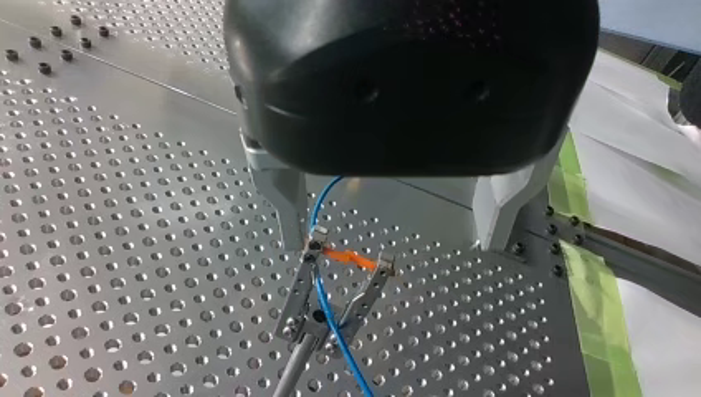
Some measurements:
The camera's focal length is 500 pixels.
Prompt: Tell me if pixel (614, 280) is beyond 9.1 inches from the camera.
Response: yes

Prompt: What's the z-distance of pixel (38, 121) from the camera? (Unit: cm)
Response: 40.1 centimetres

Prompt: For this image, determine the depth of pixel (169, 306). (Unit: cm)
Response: 32.4 centimetres

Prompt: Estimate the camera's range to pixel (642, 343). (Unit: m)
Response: 0.442 metres

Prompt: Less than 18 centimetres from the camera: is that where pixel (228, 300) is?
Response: no

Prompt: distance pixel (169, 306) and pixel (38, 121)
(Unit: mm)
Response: 203 millimetres

